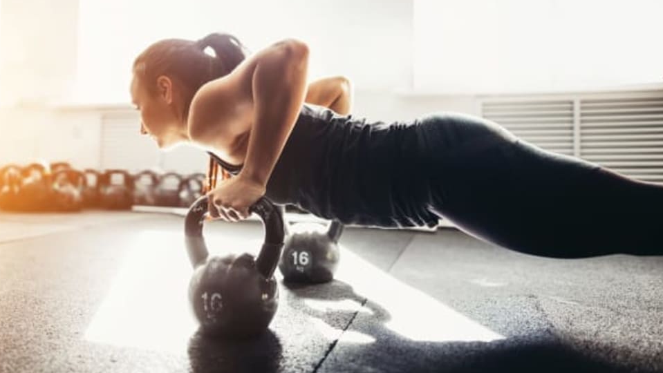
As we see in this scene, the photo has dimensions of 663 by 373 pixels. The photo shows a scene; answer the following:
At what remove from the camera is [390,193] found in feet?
2.90

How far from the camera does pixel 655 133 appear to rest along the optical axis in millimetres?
2693

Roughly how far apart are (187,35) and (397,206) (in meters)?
2.86

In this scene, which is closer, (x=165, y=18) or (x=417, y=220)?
(x=417, y=220)

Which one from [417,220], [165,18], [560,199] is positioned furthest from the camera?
[165,18]

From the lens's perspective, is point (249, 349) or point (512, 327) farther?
point (512, 327)

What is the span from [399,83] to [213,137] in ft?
7.42

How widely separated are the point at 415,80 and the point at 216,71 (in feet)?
7.09

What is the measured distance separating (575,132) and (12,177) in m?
3.91

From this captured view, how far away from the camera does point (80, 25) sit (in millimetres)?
3743

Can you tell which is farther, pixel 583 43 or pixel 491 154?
pixel 583 43

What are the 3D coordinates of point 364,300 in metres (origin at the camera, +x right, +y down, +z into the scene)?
(0.09, 0.31, 1.25)

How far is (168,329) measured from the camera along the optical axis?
3.25 ft

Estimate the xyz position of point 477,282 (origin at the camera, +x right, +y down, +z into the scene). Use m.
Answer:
(0.47, 0.31, 1.49)

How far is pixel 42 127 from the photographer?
3980 millimetres

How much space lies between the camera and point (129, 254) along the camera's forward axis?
1.93 metres

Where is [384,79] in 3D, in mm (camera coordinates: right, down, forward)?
(345, -697, 2967)

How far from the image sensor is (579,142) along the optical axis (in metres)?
2.78

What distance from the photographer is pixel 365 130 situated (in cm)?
93

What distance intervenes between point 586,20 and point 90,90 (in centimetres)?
363

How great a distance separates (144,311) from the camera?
114cm

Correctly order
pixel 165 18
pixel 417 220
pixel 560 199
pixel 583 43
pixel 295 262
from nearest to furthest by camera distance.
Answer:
1. pixel 560 199
2. pixel 417 220
3. pixel 295 262
4. pixel 583 43
5. pixel 165 18

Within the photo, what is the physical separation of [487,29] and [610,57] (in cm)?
70
